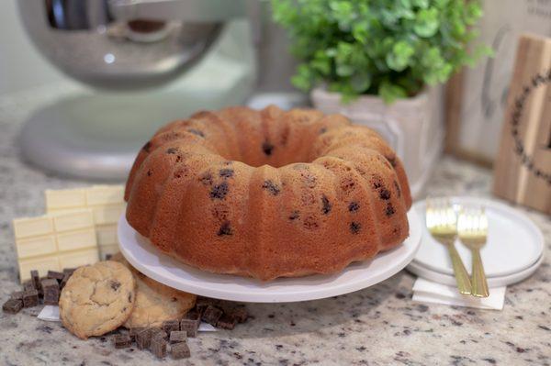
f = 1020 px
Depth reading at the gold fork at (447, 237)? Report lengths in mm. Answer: 995 millimetres.
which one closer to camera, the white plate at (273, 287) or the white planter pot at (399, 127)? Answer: The white plate.
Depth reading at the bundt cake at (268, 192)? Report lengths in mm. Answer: 869 millimetres.
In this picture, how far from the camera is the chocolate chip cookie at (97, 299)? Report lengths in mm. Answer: 876 millimetres.
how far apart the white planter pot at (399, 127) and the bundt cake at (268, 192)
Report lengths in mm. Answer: 267 millimetres.
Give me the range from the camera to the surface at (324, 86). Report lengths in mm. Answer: 1124 millimetres.
